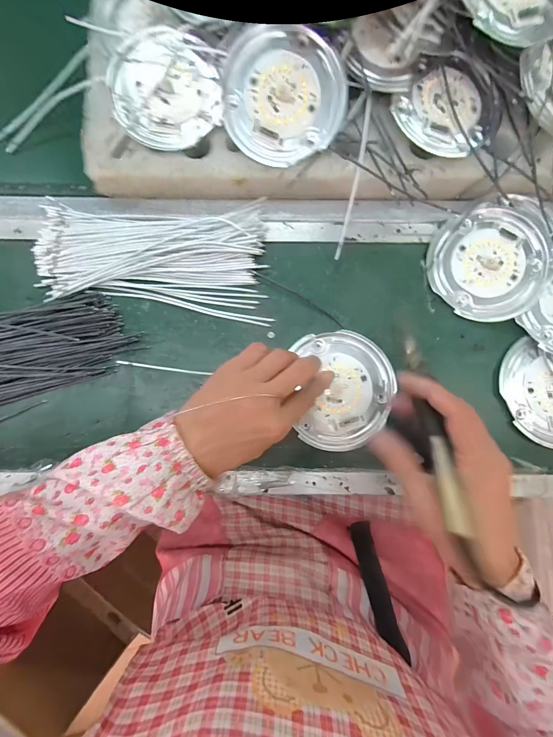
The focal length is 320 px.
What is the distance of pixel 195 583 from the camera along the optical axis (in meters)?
0.340

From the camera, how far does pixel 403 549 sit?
0.373m

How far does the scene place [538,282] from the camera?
0.963 ft

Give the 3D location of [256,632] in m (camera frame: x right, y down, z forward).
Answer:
(-0.015, 0.195, 0.233)

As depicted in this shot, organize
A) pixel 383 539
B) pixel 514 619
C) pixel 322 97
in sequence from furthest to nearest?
pixel 383 539, pixel 322 97, pixel 514 619

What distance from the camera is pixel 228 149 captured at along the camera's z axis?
0.930 feet

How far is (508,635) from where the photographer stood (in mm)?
201

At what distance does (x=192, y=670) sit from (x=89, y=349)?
25.6 centimetres

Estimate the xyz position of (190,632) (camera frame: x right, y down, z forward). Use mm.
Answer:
(-79, 244, 291)

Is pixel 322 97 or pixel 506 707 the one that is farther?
pixel 322 97

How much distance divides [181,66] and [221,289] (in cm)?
19.4

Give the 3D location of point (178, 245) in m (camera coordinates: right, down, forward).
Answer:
(-0.089, -0.112, 0.287)

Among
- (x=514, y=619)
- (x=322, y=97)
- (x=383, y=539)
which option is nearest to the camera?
(x=514, y=619)

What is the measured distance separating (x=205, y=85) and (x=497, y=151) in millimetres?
268

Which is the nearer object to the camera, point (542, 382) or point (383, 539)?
point (542, 382)

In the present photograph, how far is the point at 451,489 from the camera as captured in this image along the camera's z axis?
0.208 m

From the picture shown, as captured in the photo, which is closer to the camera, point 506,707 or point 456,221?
point 506,707

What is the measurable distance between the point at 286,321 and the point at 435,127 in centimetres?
21.5

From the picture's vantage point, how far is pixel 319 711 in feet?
0.588

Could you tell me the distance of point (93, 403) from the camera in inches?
11.19

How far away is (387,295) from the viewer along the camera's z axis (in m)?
0.299

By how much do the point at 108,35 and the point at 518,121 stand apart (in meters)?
0.376

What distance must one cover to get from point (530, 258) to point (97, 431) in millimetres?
430
